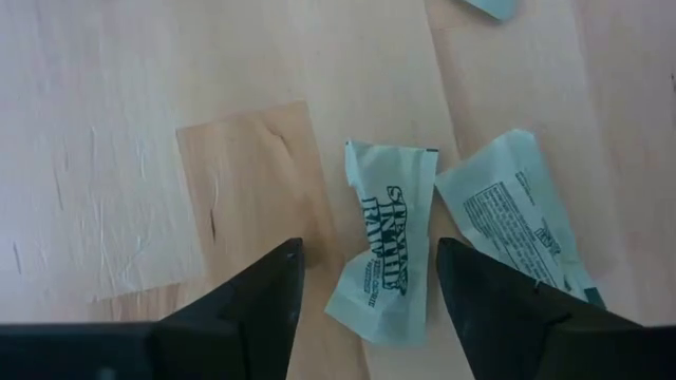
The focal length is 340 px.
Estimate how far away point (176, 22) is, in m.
0.107
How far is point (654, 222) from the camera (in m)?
0.109
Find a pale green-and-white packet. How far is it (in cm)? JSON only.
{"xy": [376, 305], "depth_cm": 10.4}
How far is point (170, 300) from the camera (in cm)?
10.9
